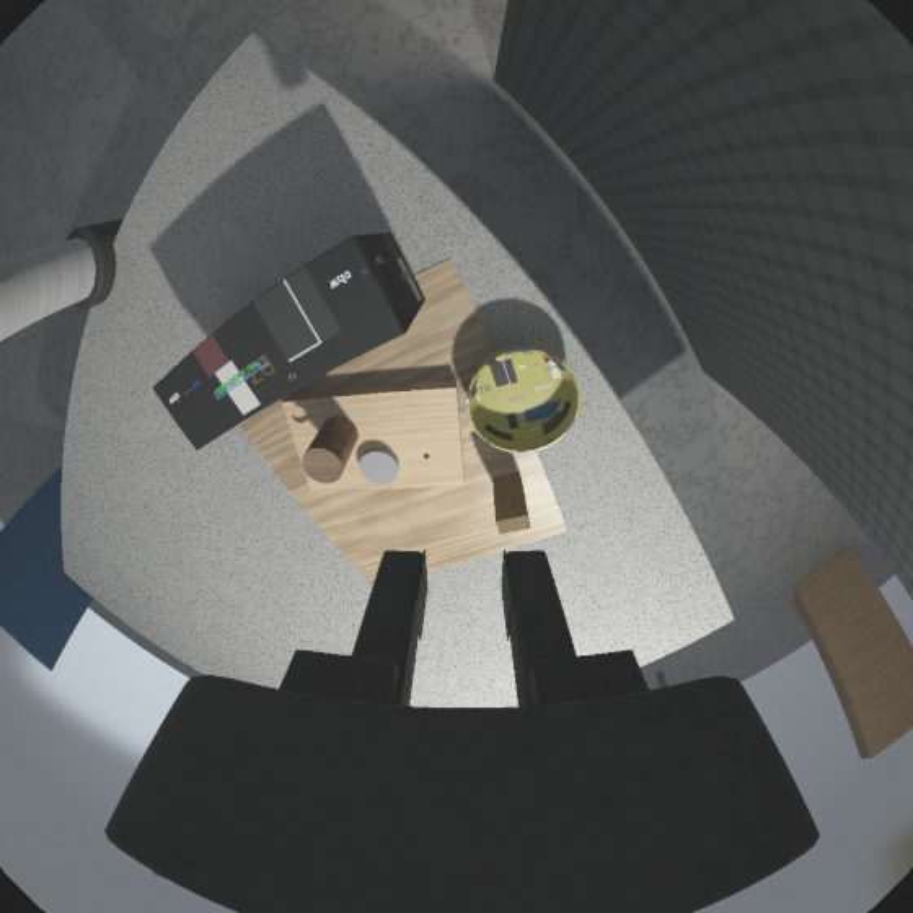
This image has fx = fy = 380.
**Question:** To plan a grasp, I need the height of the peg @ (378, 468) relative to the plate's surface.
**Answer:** approximately 0.8 cm

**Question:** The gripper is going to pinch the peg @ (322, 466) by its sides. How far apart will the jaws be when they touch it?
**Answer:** approximately 3.3 cm

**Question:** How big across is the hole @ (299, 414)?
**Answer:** approximately 1.6 cm

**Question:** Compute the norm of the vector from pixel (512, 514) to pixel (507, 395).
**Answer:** approximately 9.9 cm

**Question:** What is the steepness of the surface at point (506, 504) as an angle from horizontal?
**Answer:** approximately 90 deg

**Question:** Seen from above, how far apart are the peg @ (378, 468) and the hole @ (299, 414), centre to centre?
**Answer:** approximately 8.5 cm

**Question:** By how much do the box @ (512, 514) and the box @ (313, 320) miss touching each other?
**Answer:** approximately 17.5 cm

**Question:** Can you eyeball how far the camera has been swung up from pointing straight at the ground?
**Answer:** approximately 34 deg

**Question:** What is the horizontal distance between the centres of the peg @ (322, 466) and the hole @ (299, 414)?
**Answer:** approximately 4.0 cm

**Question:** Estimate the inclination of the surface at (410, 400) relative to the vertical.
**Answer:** approximately 89 deg

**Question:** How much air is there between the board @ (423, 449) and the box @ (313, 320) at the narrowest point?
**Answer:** approximately 1.8 cm

